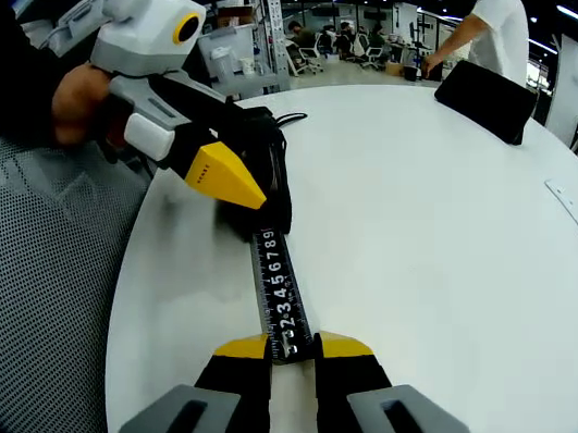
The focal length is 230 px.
The spot at (413,111) from the case at (262,159), distance (millimeters)?
=> roughly 359 millimeters
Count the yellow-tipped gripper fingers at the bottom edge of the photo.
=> Two
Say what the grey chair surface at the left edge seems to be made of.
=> It seems to be made of woven mesh fabric.
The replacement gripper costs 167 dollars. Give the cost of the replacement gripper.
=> 167 dollars
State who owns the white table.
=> I can't tell who owns the table from the photo.
how far away is the case at (262,159) from the camera in this shot
(in millimeters)
=> Roughly 149 millimeters.
What depth does the camera see the spot at (279,284) at (millimeters)?
=> It's about 133 millimeters away.
What's the distance from my viewpoint to the spot at (413,111) (millimeters)?
=> It's 354 millimeters away.
